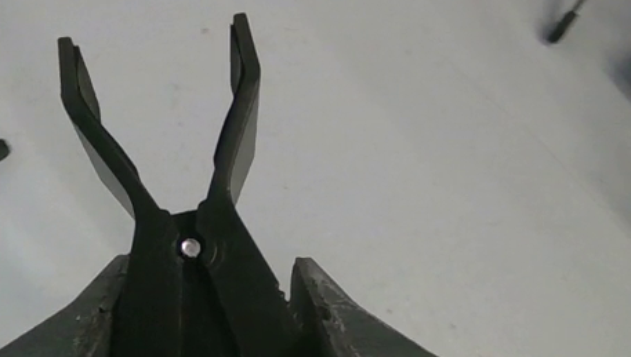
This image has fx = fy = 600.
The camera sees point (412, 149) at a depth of 400 millimeters.
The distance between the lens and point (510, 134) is 417 millimeters.
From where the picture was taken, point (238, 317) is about 108 millimeters away.
